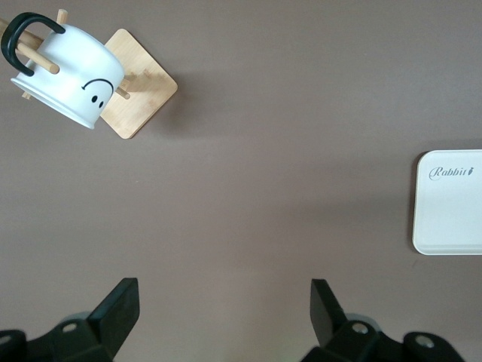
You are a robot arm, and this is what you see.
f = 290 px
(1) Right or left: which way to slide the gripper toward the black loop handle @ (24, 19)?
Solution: left
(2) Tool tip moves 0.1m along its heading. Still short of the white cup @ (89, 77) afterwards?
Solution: yes
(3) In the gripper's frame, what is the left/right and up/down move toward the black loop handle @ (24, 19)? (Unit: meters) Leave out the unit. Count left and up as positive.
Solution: [0.207, 0.214]
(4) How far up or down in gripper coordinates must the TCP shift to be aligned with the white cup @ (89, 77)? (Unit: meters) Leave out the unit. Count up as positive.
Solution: 0.168
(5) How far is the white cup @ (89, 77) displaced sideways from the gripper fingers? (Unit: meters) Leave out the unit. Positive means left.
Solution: 0.164
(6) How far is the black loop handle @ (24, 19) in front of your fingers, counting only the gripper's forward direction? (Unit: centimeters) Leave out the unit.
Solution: 14.2
